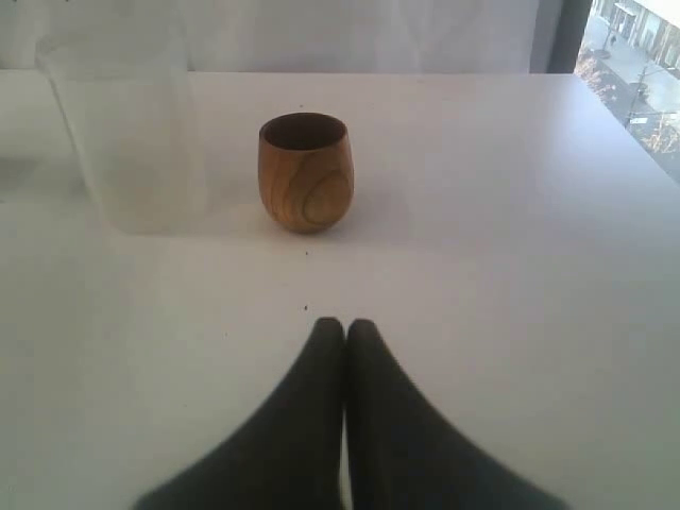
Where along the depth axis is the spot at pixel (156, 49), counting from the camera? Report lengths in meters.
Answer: 0.388
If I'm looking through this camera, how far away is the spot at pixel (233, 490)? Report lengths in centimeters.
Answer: 5.7
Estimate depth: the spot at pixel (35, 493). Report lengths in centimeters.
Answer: 27.8
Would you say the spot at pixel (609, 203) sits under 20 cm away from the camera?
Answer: no
